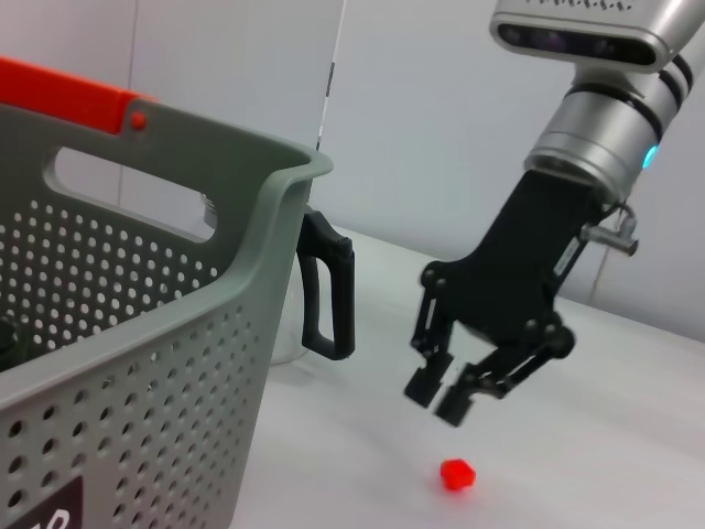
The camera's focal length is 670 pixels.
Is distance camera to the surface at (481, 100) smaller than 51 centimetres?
no
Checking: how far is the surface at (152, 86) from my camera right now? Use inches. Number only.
22.2
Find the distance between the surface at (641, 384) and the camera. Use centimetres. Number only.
63.1
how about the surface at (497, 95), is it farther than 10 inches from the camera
yes
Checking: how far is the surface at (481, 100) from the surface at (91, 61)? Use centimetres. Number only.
48.6
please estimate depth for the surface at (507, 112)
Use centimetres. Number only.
81.8
